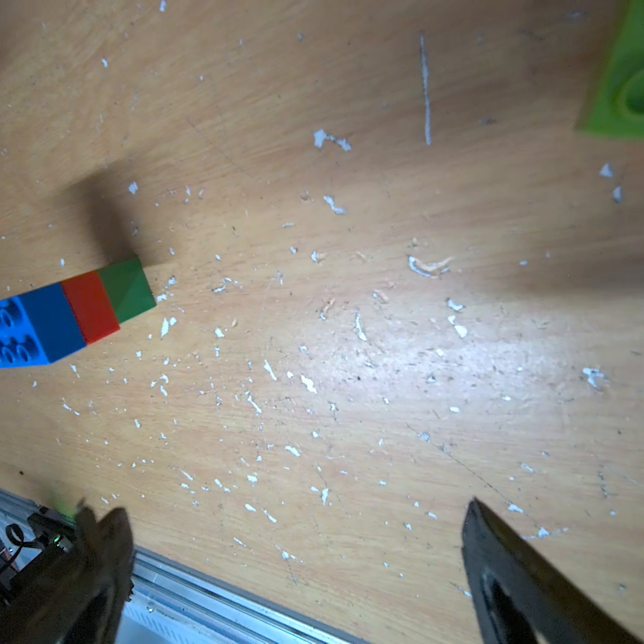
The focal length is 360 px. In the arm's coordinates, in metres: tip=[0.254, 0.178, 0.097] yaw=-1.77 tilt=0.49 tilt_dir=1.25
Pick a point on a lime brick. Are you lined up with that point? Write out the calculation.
Lime brick: pixel (123, 278)
Where the gripper would land: (381, 364)
Error right in the picture ≈ -0.149 m
Error up in the picture ≈ 0.022 m
Picture right, in the arm's axes = (cos(yaw), sin(yaw)) = (cos(-1.77), sin(-1.77)) = (-0.198, -0.980)
Picture up, in the arm's axes = (-sin(yaw), cos(yaw)) = (0.980, -0.198)
Move = error right × picture right + error up × picture up = -0.149 × (-0.198, -0.980) + 0.022 × (0.980, -0.198) = (0.051, 0.142) m
Goal = tip + move = (0.254, 0.178) + (0.051, 0.142) = (0.305, 0.320) m
Distance to move = √(0.051² + 0.142²) = 0.151 m
Lined up (within 0.02 m)? 0.151 ≥ 0.02, so no
